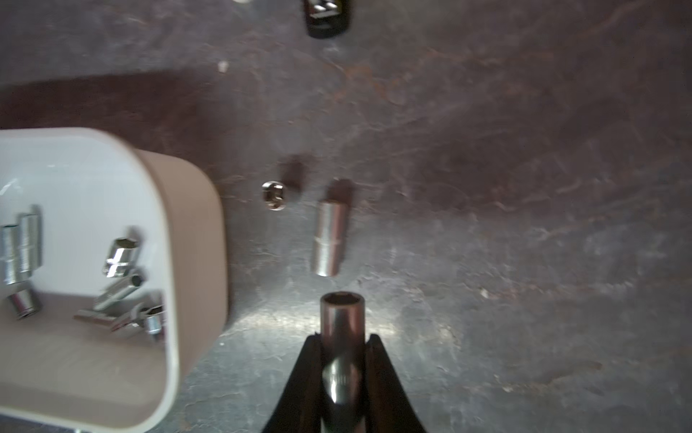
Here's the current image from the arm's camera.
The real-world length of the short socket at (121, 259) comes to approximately 3.1 centimetres.
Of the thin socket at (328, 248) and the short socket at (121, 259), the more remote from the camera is the short socket.
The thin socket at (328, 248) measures 1.8 centimetres across.
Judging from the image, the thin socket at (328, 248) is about 4.7 centimetres long.
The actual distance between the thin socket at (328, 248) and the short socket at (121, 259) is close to 17.1 centimetres.
